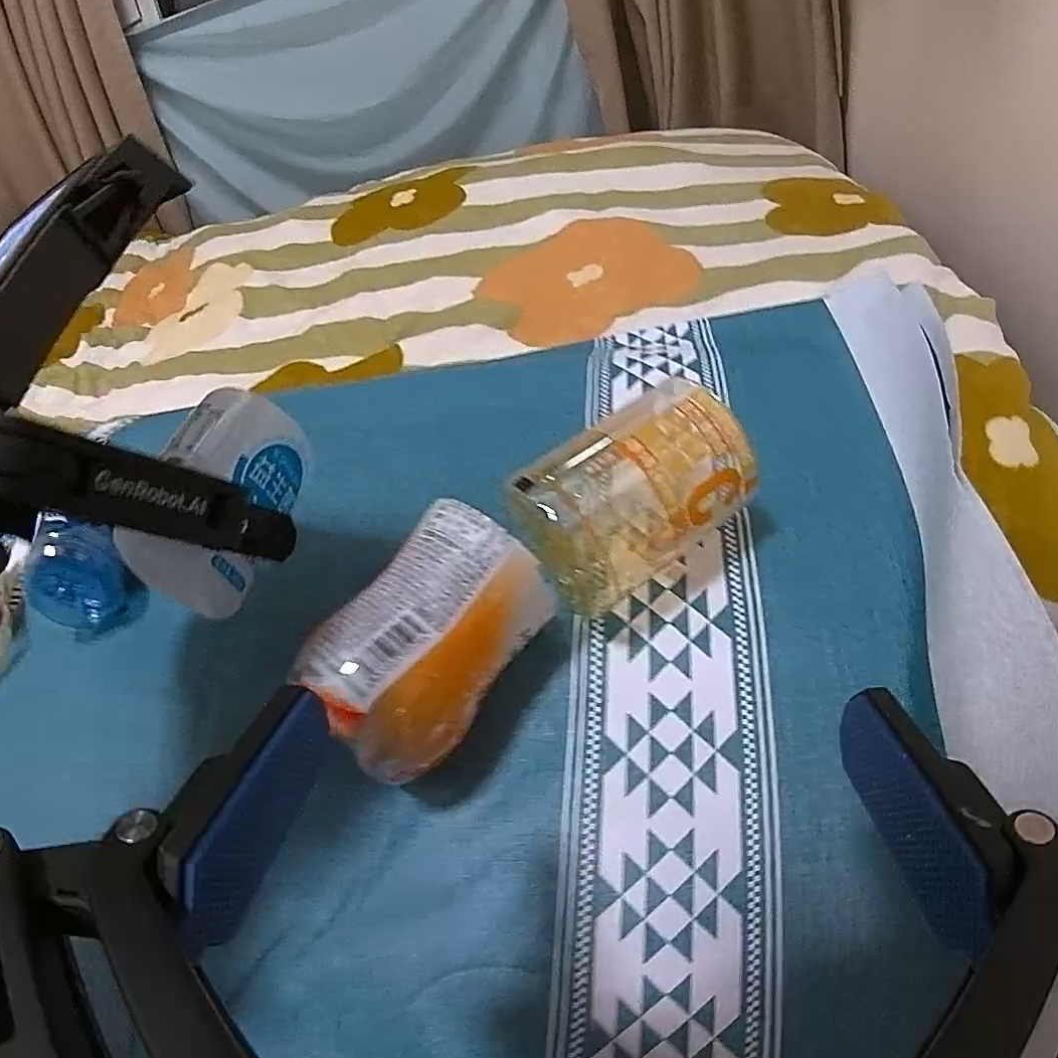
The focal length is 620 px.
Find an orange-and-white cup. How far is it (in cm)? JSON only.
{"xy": [427, 670], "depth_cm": 17.8}
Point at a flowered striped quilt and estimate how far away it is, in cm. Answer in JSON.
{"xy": [528, 247], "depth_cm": 81.0}
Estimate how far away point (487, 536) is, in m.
0.20
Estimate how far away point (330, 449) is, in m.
0.33
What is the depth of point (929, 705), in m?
0.19
